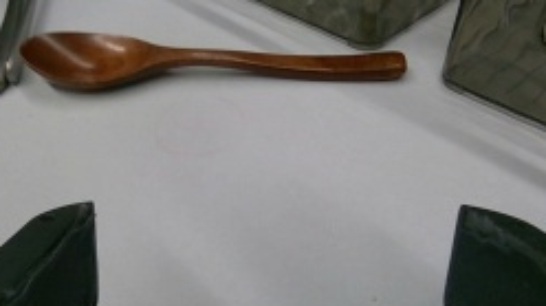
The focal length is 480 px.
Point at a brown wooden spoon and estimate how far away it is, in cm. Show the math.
Position in the image: (86, 62)
Edges: (27, 61), (406, 61)
Size in the image = 406 - 27 = 379 px
Physical size ≈ 17.5 cm
Distance = focal length · physical size / size in the image = 480 · 17.5 / 379 = 22.2 cm
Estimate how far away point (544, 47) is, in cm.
17.1
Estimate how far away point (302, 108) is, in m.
0.21
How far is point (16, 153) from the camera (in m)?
0.21
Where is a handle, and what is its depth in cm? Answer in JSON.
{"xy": [375, 67], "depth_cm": 21.4}
